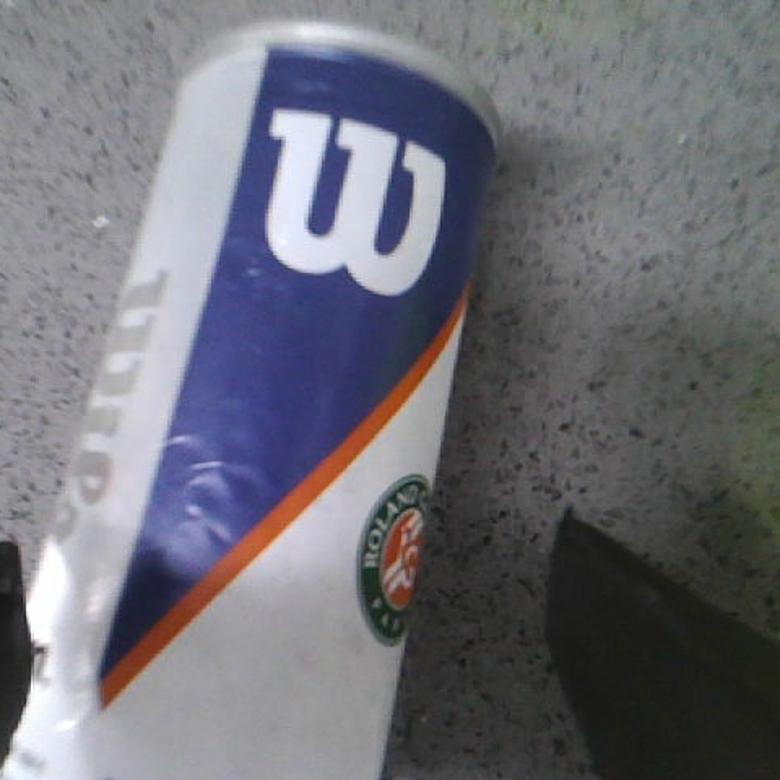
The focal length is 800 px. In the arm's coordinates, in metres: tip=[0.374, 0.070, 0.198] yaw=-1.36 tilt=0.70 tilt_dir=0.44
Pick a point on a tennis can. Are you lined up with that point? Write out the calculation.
Tennis can: pixel (278, 423)
Going straight down, the gripper lands at: (310, 595)
Offset right in the image ≈ -0.004 m
Offset up in the image ≈ 0.028 m
Image right, in the arm's axes = (cos(yaw), sin(yaw)) = (cos(-1.36), sin(-1.36)) = (0.209, -0.978)
Image up, in the arm's axes = (-sin(yaw), cos(yaw)) = (0.978, 0.209)
Move = offset right * image right + offset up * image up = -0.004 * (0.209, -0.978) + 0.028 * (0.978, 0.209) = (0.027, 0.010) m
Goal = tip + move = (0.374, 0.070) + (0.027, 0.010) = (0.401, 0.080) m
Distance to move = sqrt(0.027^2 + 0.010^2) = 0.029 m
Lined up (within 0.02 m)? 0.029 >= 0.02, so no
